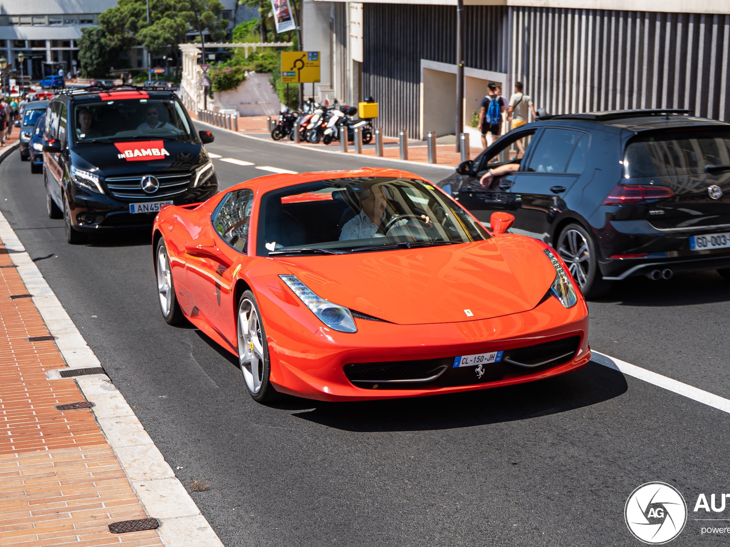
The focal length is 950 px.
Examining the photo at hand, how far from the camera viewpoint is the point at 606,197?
800cm

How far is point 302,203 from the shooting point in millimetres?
6462

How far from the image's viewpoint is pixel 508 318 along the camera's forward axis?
5.31m

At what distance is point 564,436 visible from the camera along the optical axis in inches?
201

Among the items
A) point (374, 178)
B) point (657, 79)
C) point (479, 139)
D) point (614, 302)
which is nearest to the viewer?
point (374, 178)

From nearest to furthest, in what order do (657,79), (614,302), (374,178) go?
(374,178), (614,302), (657,79)

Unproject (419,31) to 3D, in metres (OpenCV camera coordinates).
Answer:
(2.15, -9.53, 37.52)

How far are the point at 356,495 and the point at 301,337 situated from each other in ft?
3.55

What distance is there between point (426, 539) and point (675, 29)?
67.3ft

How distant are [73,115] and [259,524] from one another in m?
10.3

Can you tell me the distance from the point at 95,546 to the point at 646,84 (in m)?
21.6

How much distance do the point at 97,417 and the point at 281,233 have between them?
1.64 meters

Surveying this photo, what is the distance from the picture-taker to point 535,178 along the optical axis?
890 cm

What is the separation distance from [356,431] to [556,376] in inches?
55.7

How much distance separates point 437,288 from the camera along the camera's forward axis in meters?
5.49

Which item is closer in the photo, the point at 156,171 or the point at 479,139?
the point at 156,171

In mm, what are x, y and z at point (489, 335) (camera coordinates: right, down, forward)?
(677, 340, 5185)

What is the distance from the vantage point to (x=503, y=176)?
939cm

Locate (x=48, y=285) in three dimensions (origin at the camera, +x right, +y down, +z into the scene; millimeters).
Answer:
(-3328, 125, 10012)

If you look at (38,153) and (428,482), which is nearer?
(428,482)

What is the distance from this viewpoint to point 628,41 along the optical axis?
23.8 meters

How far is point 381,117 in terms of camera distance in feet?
141

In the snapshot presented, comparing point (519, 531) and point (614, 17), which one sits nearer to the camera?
point (519, 531)
